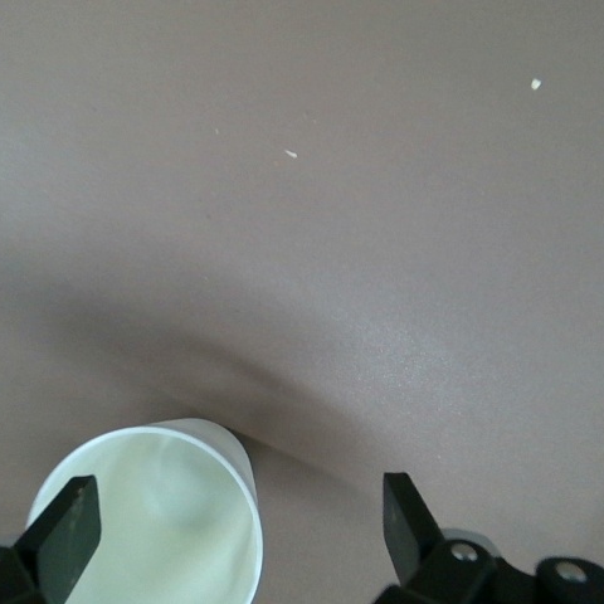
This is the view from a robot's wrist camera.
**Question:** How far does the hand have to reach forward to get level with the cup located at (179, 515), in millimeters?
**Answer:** 60 mm

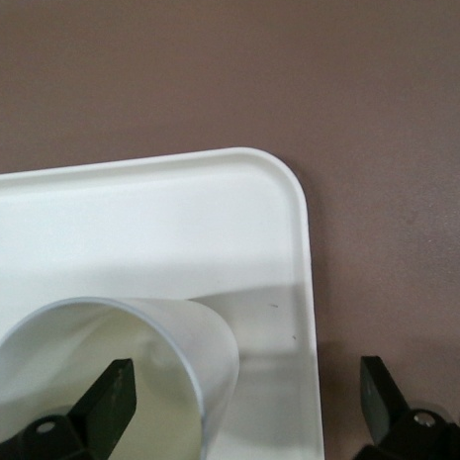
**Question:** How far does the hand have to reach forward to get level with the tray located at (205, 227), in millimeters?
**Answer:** 40 mm

